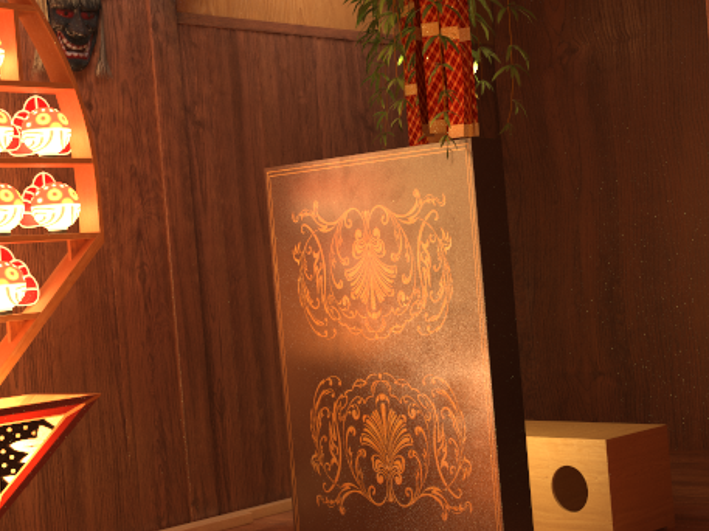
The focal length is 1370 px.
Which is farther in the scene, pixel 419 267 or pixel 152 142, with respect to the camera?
pixel 152 142

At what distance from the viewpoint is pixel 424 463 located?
13.0 ft

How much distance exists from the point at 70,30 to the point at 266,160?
39.5 inches

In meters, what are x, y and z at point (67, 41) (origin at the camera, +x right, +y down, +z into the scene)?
(-0.98, -0.77, 4.81)

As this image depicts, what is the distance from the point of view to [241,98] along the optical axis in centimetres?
540

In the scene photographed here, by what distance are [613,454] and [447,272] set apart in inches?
32.3

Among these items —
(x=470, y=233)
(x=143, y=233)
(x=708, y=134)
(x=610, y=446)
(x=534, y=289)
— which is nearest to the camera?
(x=470, y=233)

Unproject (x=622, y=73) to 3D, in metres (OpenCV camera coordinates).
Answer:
(1.20, -0.85, 6.04)

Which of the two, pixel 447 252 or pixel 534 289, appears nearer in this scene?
pixel 447 252

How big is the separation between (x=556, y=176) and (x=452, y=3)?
2.52 m

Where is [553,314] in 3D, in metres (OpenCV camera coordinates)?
(0.93, 0.23, 6.39)

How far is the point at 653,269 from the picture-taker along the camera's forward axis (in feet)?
19.6

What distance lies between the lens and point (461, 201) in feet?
12.6

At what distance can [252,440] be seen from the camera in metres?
5.34

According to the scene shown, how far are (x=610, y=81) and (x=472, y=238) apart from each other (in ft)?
8.30

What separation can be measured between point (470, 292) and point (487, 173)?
34 centimetres

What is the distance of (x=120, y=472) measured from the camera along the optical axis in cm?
491

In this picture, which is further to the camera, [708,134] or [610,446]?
[708,134]

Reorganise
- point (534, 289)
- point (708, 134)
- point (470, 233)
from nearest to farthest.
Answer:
1. point (470, 233)
2. point (708, 134)
3. point (534, 289)

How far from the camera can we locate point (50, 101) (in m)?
4.80

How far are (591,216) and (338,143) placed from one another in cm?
126

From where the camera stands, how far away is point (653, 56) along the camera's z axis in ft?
19.4

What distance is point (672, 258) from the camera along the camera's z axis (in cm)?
591
